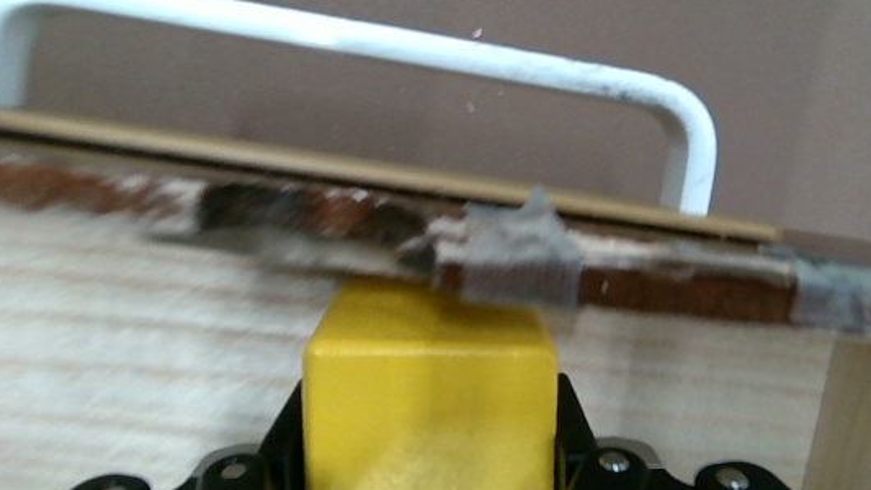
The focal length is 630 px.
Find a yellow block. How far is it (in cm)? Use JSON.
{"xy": [427, 387], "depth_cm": 12.4}
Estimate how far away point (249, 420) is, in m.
0.167
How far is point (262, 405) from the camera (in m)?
0.167
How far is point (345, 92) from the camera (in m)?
0.274
